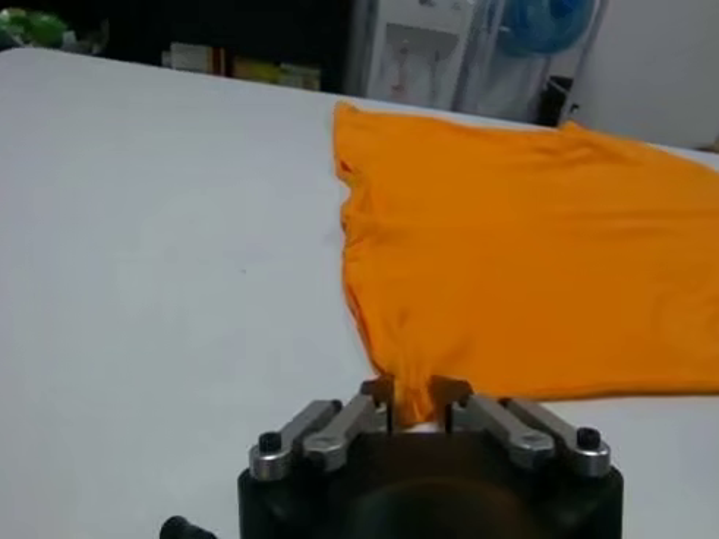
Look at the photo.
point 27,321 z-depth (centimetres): 23.7
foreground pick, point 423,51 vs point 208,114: point 208,114
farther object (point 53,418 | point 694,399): point 694,399
